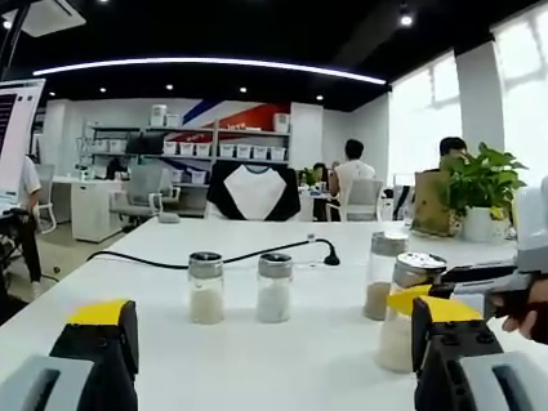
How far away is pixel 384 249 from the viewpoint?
1.091 feet

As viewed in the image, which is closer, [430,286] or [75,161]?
[430,286]

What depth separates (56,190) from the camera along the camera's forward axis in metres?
2.624

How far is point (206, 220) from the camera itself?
1073 mm

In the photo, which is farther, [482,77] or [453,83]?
[453,83]

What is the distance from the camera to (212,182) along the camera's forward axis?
131.9 cm

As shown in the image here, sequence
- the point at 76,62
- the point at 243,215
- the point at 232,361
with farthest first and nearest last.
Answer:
the point at 76,62 → the point at 243,215 → the point at 232,361

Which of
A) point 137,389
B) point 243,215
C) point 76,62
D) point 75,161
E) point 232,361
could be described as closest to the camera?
point 137,389

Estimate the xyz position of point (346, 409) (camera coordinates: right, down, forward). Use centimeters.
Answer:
(6.1, 17.9, 18.0)

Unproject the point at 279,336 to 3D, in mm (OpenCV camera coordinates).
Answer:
(6, 162, 306)

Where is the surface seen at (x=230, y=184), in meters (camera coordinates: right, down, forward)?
(-0.220, -0.102, 1.345)

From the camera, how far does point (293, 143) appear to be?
5.119 metres

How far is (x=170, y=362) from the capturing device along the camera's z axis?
9.14 inches

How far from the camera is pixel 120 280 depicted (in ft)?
1.346

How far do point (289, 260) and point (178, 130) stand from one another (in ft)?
17.126

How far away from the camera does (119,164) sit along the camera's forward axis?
4.844 m

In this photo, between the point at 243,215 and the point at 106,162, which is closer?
the point at 243,215

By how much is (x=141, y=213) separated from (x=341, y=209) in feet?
6.889

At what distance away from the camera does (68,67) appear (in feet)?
9.520

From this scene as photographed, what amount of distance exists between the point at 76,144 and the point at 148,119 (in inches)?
70.60

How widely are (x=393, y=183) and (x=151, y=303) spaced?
4139 millimetres

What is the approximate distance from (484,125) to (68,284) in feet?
10.456

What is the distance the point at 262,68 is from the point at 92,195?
332.4cm
